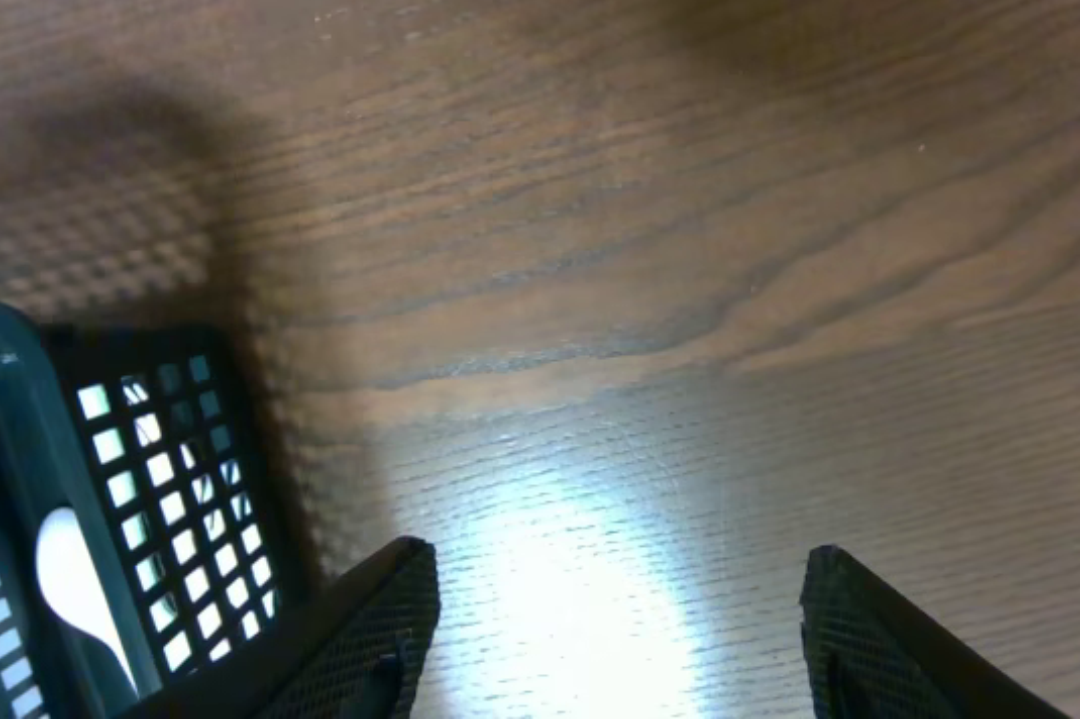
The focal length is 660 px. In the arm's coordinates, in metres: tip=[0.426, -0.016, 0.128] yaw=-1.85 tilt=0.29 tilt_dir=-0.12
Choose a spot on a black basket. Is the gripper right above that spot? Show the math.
Black basket: at (118, 437)
Where the gripper would land: (637, 396)
Error right in the image ≈ -0.137 m
Error up in the image ≈ 0.001 m
Image right, in the arm's axes = (cos(yaw), sin(yaw)) = (cos(-1.85), sin(-1.85)) = (-0.276, -0.961)
Image up, in the arm's axes = (-sin(yaw), cos(yaw)) = (0.961, -0.276)
Move = error right · image right + error up · image up = -0.137 · (-0.276, -0.961) + 0.001 · (0.961, -0.276) = (0.039, 0.131) m
New position = tip + move = (0.426, -0.016) + (0.039, 0.131) = (0.465, 0.115) m
Length of the move = √(0.039² + 0.131²) = 0.137 m
Lined up (within 0.02 m)? 0.137 ≥ 0.02, so no
